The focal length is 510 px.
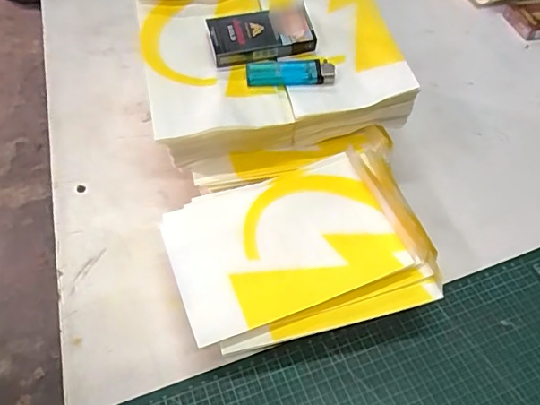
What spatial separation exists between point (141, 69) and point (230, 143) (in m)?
0.110

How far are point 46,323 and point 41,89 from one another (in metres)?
0.810

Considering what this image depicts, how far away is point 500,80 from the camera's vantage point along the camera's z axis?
661mm

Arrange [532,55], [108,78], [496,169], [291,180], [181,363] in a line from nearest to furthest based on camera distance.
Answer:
[181,363], [291,180], [496,169], [108,78], [532,55]

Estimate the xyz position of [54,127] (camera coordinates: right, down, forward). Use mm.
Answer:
(-244, -85, 579)

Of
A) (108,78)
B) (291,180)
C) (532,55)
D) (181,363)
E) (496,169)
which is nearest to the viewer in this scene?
(181,363)

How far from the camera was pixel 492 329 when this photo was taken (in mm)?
426

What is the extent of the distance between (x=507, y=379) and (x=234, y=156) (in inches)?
12.03

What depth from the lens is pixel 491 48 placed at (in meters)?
0.708

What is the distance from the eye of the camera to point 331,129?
0.485m

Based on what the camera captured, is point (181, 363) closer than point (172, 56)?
Yes

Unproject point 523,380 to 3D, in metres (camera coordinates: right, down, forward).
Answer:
(0.202, 0.142, 0.398)

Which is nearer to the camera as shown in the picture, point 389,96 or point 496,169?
point 389,96

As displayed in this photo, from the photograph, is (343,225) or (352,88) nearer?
(343,225)

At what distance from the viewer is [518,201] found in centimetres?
52.3

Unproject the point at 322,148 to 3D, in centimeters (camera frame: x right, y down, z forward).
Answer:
(5.3, -5.4, 50.2)

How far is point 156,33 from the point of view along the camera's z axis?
48.2 centimetres

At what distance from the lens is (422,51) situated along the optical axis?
0.677 metres

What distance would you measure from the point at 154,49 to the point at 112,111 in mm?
139

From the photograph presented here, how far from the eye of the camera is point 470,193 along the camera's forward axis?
0.529m

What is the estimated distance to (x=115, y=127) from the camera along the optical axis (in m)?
0.569

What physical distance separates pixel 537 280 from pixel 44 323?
102.9 cm

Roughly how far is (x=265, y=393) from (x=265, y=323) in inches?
2.24
